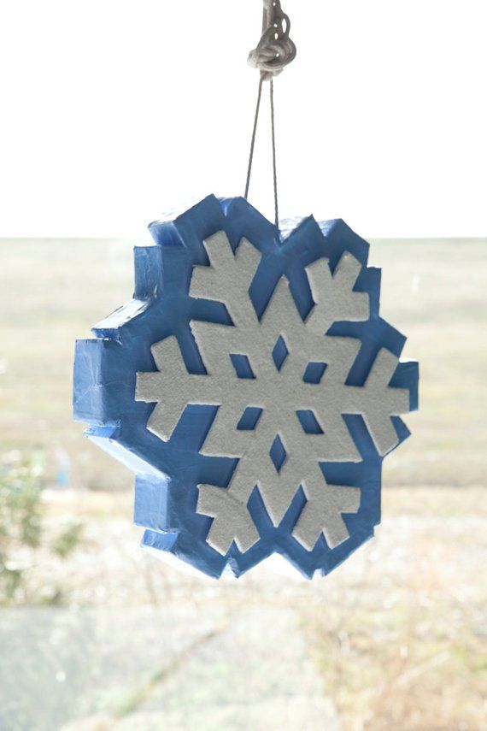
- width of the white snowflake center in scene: 32 cm
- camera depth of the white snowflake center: 145 cm
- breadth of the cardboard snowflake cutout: 37 cm
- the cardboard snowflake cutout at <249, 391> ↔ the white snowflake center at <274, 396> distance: 4 cm
